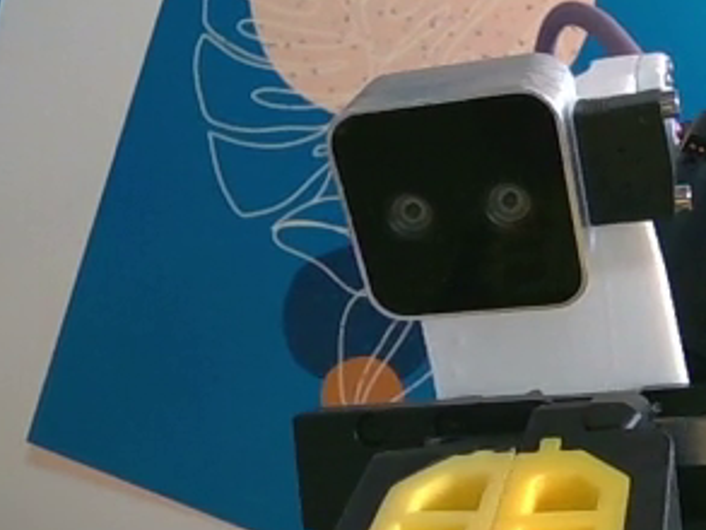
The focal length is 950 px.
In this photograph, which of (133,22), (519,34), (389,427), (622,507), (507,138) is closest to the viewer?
(622,507)

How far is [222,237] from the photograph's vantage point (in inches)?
27.74

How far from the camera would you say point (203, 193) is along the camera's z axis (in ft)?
2.303

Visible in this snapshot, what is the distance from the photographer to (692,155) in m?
0.239

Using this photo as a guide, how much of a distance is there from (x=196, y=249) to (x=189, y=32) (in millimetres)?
153

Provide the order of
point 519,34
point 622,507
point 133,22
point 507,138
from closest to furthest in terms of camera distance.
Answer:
point 622,507
point 507,138
point 519,34
point 133,22

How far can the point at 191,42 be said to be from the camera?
2.248 feet

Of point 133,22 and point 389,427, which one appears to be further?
point 133,22

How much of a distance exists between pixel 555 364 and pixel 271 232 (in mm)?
529

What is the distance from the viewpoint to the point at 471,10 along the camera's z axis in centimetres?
64.0

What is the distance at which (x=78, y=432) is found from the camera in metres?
0.754

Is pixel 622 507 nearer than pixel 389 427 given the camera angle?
Yes

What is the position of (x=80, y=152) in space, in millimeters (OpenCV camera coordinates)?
(-192, -81, 716)

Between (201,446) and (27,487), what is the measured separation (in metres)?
0.143

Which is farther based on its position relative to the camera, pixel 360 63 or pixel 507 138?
pixel 360 63

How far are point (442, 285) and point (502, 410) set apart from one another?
0.026 m

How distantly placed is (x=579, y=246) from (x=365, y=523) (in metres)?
0.060

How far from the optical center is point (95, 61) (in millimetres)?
703

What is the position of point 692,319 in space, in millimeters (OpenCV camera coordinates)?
(85, 14, 229)

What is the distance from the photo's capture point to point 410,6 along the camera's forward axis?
648 millimetres

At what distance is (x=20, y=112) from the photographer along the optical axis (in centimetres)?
72.1

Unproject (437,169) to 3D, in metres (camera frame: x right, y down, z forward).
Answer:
(0.015, -0.017, 0.166)

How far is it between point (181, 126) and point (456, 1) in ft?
0.701
